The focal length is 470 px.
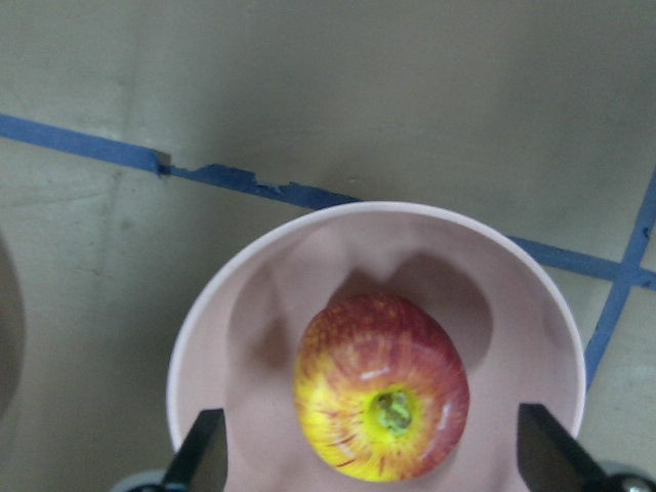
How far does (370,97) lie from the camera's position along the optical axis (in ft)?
0.69

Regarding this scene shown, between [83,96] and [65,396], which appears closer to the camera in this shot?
[83,96]

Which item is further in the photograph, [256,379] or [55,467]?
[55,467]

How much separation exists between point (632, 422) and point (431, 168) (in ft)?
0.58

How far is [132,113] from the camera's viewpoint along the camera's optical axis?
0.21 metres

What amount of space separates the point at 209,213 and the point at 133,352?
3.15 inches

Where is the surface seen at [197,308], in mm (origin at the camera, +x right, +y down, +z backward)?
(-45, 21, -157)

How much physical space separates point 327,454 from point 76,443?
14.9 centimetres

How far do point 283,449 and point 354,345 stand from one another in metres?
0.08

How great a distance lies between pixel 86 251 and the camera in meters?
0.22

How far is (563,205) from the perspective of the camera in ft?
0.73

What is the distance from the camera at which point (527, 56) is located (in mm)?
208

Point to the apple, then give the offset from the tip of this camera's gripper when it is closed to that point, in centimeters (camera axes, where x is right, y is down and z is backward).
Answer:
(381, 401), offset (0.6, -0.1, -1.4)

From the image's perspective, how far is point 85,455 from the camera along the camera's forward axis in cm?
24.5

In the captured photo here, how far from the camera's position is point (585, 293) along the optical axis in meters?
0.23

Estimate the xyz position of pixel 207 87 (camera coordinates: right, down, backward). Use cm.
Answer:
(-5.4, -6.9, -20.7)

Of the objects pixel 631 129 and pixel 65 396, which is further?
pixel 65 396

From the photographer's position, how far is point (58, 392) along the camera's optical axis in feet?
0.78
